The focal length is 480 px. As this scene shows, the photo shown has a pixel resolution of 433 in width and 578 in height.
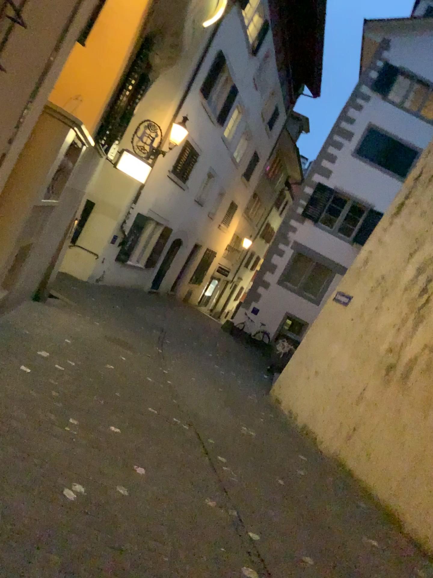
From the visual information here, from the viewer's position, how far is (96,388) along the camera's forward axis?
487 cm

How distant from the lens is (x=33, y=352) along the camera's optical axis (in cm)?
491

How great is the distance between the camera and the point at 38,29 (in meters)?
2.38

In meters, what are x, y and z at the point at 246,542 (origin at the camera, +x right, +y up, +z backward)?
(0.20, -1.72, -3.20)

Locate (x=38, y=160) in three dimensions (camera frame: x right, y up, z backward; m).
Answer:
(-1.60, 1.10, -4.33)

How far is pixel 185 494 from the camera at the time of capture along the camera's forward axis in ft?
11.4

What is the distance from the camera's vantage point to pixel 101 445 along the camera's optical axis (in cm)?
357

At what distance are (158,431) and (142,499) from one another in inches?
61.9

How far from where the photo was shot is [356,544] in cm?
408

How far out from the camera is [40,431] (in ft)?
10.6

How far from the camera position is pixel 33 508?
232 cm

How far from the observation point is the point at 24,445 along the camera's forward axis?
2924 mm

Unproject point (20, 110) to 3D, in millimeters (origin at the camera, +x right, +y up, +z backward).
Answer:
(-1040, 914, -2562)

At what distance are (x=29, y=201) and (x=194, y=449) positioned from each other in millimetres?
2836
